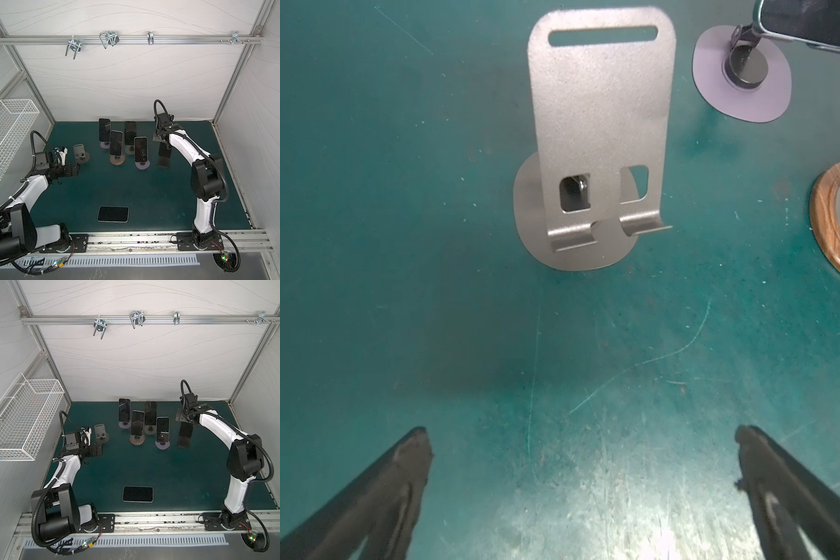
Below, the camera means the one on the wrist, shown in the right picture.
[request] In the wrist cam, what up/down offset separates the end effector's pointing axis from the empty grey metal stand @ column 602, row 135? A rough figure will do. Use a full sentence.
[reply] The gripper-frame vertical offset from the gripper line to the empty grey metal stand @ column 602, row 135 comes out to 0.08 m up.
[request] What's the depth of the empty grey metal stand @ column 602, row 135 in this frame? A rough figure will do. Use a full sentence.
[reply] Seen from the camera, the empty grey metal stand @ column 602, row 135 lies at a depth of 0.13 m.
